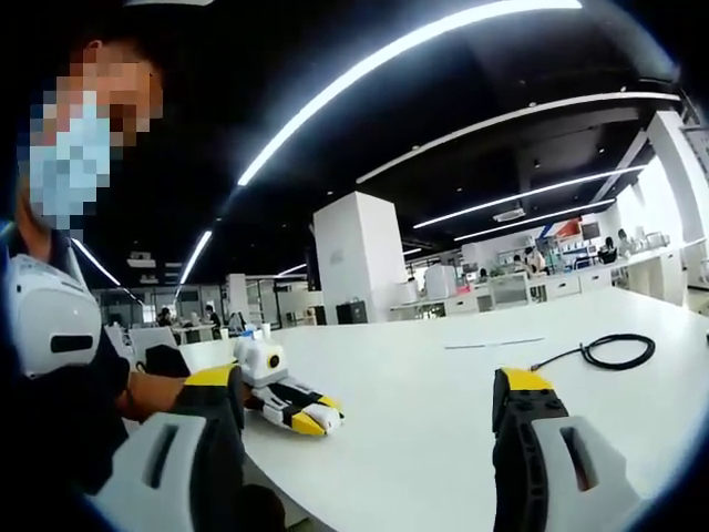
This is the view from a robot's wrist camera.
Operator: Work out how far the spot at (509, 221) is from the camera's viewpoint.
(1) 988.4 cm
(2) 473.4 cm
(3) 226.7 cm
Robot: 2
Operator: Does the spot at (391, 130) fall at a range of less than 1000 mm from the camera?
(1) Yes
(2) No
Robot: 2
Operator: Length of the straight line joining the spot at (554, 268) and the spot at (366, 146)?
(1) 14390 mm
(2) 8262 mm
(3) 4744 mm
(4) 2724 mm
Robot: 3
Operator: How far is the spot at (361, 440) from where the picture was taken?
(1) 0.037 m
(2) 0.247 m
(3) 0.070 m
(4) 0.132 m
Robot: 2
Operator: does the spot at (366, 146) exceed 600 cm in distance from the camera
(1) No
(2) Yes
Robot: 1
